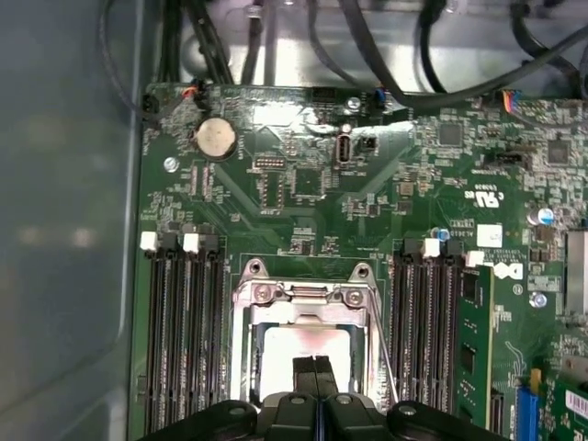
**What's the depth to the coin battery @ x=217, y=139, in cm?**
It's roughly 18.5 cm from the lens.

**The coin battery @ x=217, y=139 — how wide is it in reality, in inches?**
About 0.9 in, judging by the image.

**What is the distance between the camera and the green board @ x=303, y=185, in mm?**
Roughly 191 mm from the viewpoint.

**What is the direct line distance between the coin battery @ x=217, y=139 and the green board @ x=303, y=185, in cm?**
Close to 5.0 cm.

